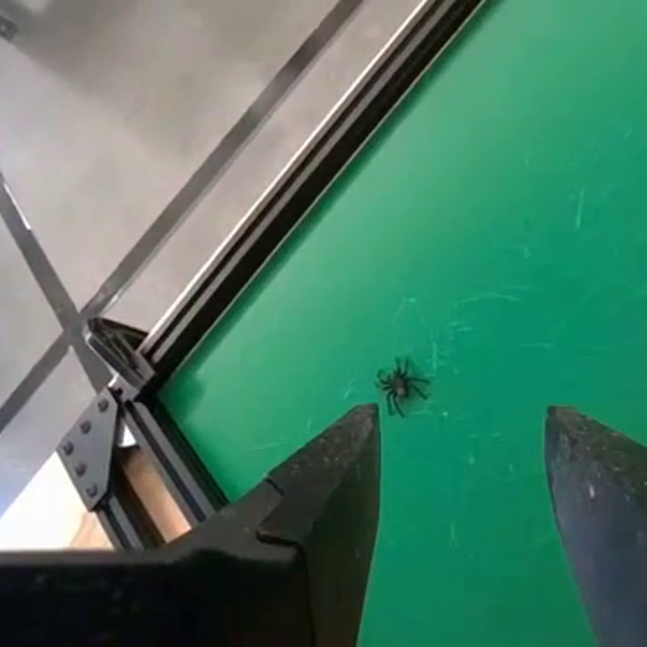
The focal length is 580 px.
Input: How far must you still advance to be level with the spider, in meters?
Output: 0.211 metres.
Input: For the next grasp on the spider, shift left or shift right?
Output: Left.
